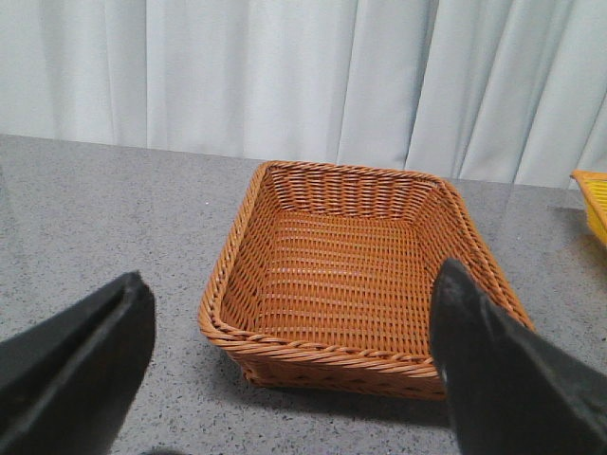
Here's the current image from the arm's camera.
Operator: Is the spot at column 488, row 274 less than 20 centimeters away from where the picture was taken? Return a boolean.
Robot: False
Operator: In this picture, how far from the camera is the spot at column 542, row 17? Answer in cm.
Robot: Roughly 68.0 centimeters from the viewpoint.
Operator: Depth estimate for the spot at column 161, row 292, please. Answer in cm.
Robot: The spot at column 161, row 292 sits about 44.4 centimeters away.
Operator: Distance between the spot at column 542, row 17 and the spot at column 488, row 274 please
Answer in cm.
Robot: Approximately 47.1 centimeters.
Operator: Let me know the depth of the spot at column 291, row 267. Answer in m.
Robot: About 0.482 meters.
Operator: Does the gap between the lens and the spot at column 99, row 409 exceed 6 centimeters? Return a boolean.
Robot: True
